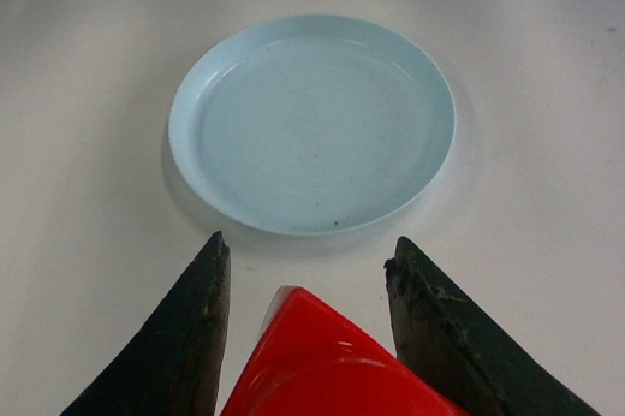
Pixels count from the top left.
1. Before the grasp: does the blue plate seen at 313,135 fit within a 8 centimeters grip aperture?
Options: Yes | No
No
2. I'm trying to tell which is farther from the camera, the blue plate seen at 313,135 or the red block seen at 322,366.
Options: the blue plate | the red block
the blue plate
